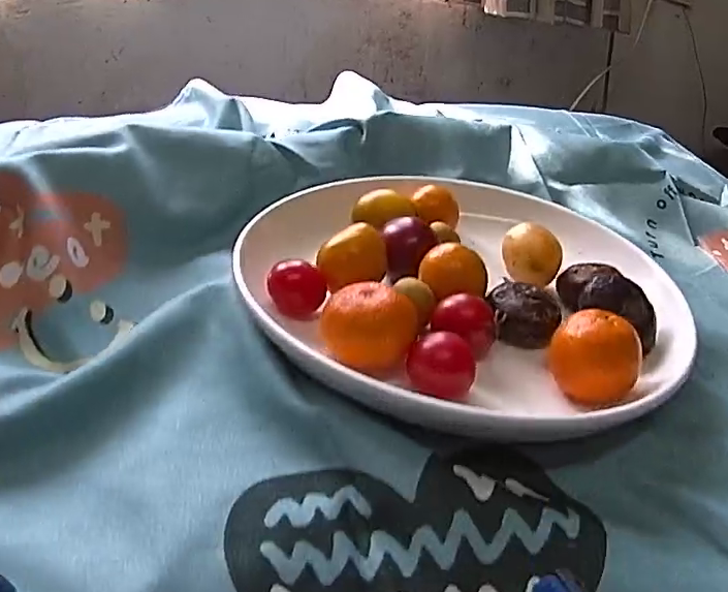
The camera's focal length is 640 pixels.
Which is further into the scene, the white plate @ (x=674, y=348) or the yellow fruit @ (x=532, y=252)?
the yellow fruit
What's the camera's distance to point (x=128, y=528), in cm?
20.9 cm
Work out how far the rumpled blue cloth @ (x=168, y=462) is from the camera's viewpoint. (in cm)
24.2 cm
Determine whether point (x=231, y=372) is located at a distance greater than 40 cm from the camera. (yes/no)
no
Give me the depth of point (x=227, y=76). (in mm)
1068 mm
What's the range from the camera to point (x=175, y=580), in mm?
191 mm
